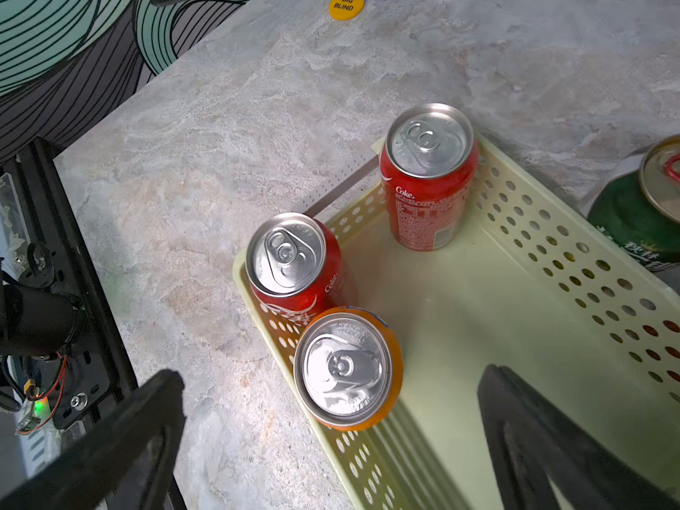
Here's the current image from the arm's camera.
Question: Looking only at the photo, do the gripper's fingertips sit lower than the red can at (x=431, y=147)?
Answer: yes

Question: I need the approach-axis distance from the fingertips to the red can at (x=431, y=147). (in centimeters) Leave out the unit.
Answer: 15.3

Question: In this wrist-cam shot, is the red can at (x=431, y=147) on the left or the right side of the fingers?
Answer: right

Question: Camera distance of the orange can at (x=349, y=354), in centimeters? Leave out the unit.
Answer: 16.8

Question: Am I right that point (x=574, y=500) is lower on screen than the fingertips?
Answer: yes

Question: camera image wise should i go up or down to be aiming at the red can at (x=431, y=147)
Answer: up

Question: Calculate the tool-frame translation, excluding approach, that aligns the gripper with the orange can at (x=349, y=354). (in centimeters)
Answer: right 0.7 / down 3.3

